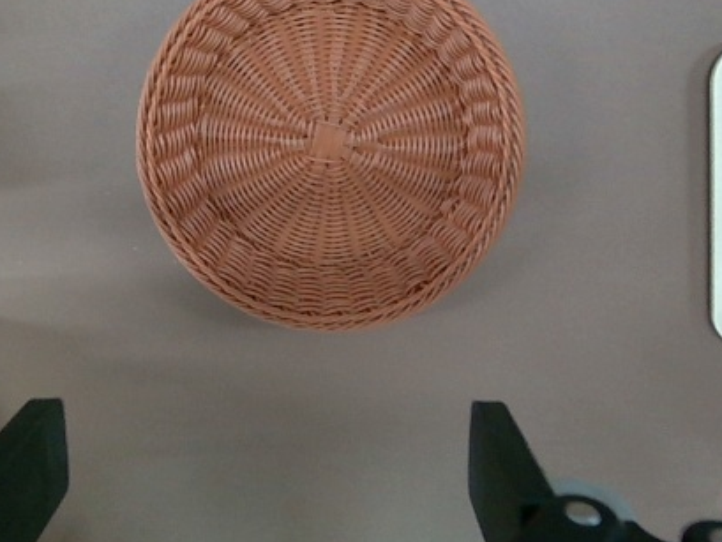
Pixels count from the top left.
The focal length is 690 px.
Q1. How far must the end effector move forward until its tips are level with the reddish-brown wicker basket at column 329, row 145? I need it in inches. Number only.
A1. 15.8

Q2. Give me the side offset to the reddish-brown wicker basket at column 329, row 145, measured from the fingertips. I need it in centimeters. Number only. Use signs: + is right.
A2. 1.8

